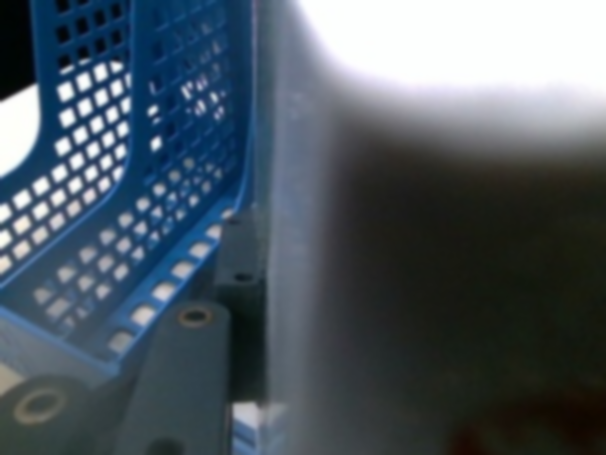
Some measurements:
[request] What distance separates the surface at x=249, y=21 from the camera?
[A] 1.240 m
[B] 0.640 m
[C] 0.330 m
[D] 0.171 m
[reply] [C]
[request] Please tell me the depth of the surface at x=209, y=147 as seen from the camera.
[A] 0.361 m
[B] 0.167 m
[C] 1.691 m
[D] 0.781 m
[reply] [A]
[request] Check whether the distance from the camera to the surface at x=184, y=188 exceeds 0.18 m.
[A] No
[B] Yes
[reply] [B]
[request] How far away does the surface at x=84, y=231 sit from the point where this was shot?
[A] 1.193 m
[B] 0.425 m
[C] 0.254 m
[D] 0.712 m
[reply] [C]
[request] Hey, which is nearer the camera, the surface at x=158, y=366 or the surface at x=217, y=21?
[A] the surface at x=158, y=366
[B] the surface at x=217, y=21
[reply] [A]
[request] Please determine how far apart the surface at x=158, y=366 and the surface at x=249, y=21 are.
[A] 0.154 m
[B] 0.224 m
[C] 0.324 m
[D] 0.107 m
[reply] [C]
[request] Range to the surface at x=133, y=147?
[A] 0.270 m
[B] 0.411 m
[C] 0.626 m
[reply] [A]
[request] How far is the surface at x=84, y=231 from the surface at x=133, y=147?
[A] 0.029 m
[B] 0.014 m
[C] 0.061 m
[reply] [C]
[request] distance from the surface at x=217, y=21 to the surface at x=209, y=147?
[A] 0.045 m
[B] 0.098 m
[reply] [B]
